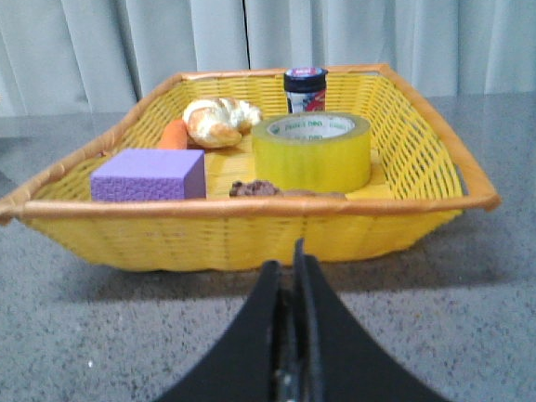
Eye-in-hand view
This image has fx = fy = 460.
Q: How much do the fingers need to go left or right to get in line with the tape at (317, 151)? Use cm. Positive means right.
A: 2.4
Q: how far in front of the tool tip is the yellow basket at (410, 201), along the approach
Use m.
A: 0.131
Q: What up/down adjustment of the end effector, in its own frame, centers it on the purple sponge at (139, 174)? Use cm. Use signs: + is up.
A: -3.5
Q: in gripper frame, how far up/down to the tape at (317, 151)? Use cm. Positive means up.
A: -4.8
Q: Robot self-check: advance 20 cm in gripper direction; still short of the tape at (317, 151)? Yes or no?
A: Yes
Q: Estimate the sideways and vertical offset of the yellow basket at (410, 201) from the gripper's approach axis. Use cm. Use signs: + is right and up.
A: 6.6, -3.4
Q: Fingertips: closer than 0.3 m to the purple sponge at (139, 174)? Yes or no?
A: Yes
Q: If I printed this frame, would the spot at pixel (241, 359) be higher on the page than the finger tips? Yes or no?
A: No
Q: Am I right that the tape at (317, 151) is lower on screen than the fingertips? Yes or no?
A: No
